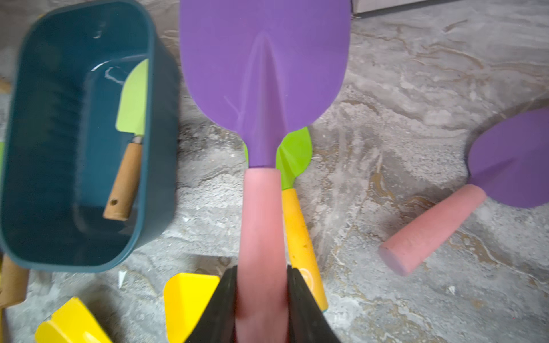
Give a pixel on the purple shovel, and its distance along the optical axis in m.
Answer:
[264, 73], 0.088 m

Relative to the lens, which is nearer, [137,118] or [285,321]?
[285,321]

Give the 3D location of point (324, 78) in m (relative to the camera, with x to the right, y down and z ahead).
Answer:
(0.028, -0.039, 0.089)

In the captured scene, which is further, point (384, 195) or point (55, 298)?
point (55, 298)

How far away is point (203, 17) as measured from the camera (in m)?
0.085

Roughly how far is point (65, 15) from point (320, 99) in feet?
1.003

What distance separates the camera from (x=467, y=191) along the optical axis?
172 millimetres

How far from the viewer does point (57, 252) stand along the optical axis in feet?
0.640

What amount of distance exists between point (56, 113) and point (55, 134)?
2.5cm

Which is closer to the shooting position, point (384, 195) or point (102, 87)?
point (384, 195)

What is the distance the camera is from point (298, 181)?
21.2 cm

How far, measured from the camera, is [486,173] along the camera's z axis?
178mm

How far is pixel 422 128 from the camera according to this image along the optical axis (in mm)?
197

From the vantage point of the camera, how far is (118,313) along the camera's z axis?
230 millimetres

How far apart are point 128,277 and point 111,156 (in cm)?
14.3

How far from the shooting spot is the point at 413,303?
0.599 ft

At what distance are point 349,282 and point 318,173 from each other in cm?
10.7

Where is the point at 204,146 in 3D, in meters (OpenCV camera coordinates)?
(-0.071, -0.026, 0.234)

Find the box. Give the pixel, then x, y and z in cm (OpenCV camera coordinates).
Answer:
(160, 89), at (-10.1, -7.3, 18.9)
